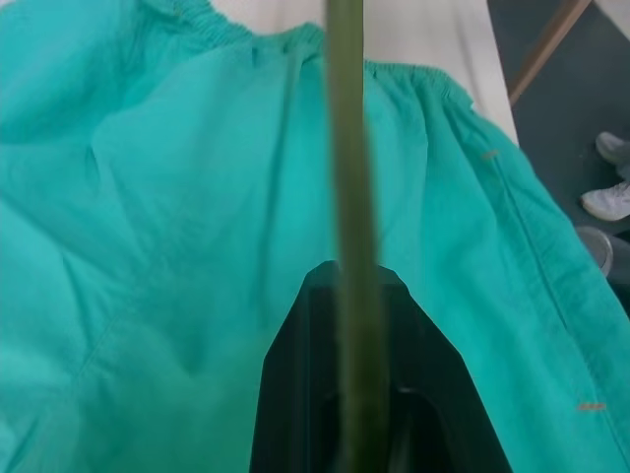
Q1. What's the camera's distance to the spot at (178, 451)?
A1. 129 mm

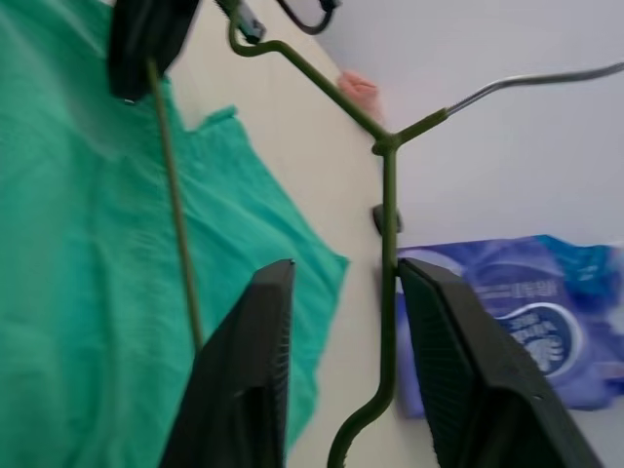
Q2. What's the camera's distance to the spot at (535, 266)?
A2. 572 mm

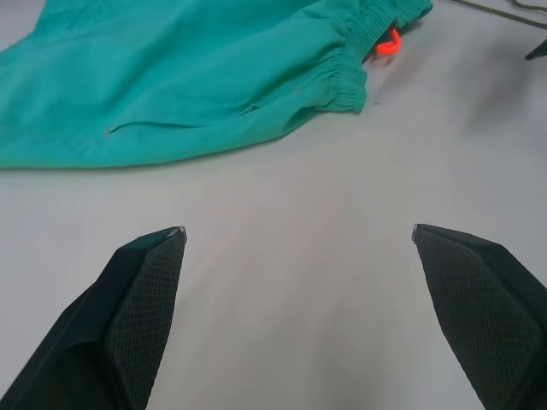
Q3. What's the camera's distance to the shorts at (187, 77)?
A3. 244 mm

